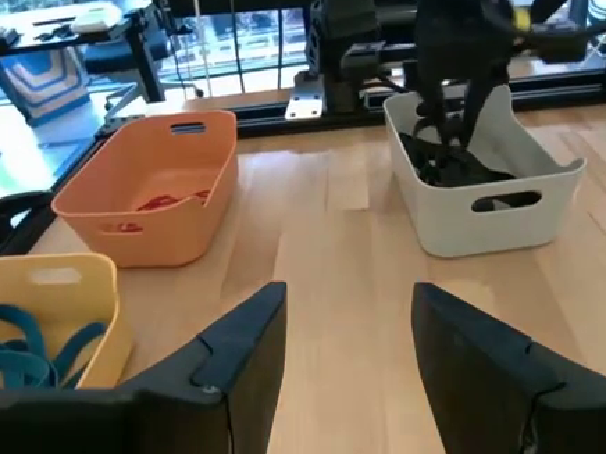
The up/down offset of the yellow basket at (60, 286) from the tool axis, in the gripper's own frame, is 12 cm down.
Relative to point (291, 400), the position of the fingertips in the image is higher.
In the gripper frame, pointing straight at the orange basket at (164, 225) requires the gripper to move down.
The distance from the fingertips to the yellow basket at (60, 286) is 34 cm.
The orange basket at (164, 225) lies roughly 33 cm from the fingertips.
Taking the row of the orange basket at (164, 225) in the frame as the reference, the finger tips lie below it.
